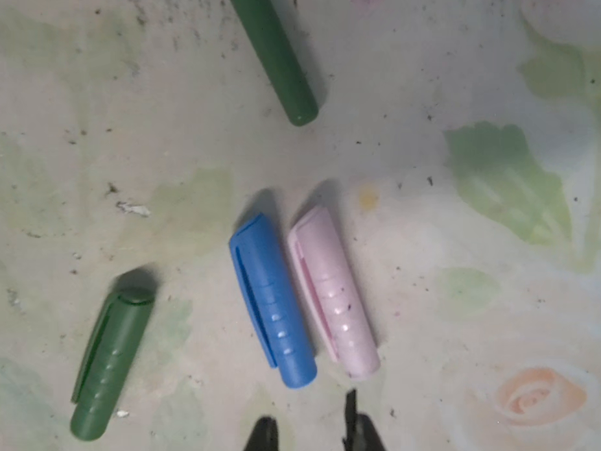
Query: is the pink cap at 334,294 further away than 30 cm from cam
Result: Nope
Query: is point 573,341 further away than 7.7 cm from cam
Result: Yep
Query: is the green cap at 113,361 further away than 10 cm from cam
Result: Yep
Query: is point 402,300 further away than 40 cm from cam
Result: Nope
Query: is the blue cap at 273,301 further away than 36 cm from cam
Result: Nope
